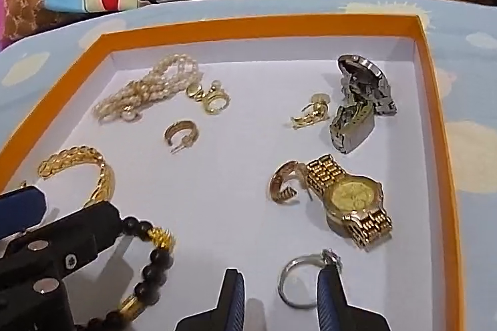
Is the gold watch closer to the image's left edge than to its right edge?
no
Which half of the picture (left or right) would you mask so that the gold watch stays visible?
left
